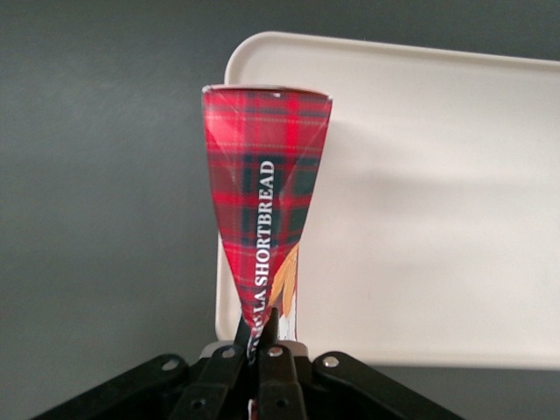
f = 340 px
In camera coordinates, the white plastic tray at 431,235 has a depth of 294 mm.
